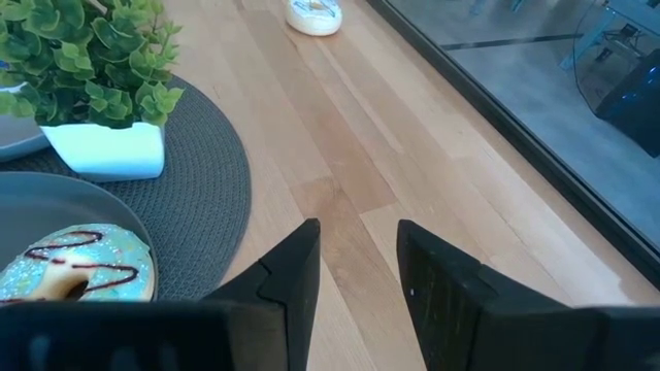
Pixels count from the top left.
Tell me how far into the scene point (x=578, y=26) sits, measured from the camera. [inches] Point (x=578, y=26) sits about 138.0 inches away.
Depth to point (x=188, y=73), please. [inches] Close to 14.5 inches.
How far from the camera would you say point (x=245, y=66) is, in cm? 39.8 centimeters or so.
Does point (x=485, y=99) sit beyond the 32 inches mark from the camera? No.
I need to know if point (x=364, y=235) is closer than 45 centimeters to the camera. Yes.
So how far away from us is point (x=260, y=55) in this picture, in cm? Looks like 42.0 centimeters.
